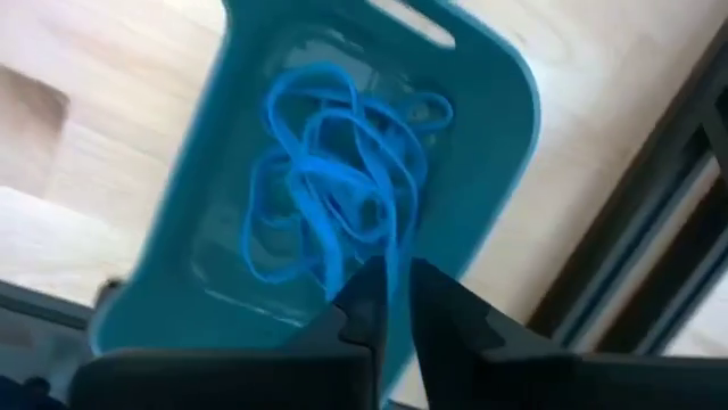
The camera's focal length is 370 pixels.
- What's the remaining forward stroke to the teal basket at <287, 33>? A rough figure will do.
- 0.07 m
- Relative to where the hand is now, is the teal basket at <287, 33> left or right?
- Left
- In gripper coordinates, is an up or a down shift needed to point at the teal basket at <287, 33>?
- Up
